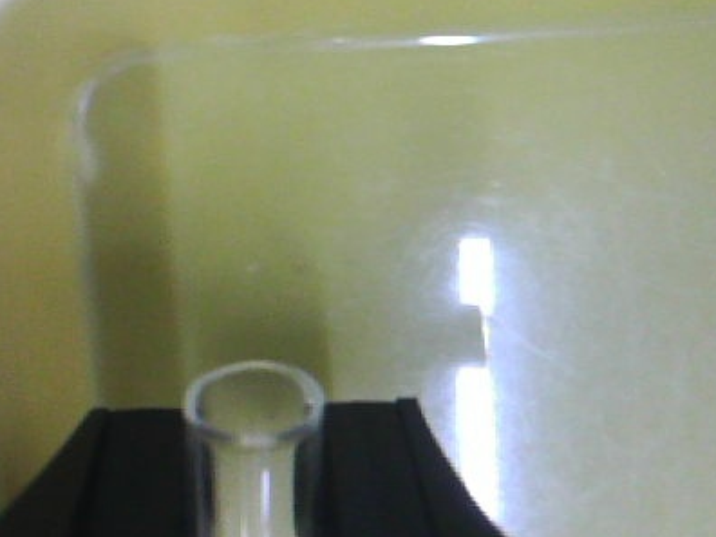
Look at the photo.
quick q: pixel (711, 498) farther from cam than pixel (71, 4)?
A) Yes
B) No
A
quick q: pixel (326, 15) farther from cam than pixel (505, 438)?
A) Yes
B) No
B
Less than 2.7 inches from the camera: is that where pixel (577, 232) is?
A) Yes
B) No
B
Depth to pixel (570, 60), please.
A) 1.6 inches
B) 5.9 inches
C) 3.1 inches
B
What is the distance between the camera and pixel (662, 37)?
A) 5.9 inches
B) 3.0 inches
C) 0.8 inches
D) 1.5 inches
A
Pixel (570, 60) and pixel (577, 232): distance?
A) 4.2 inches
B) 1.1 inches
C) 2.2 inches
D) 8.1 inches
B
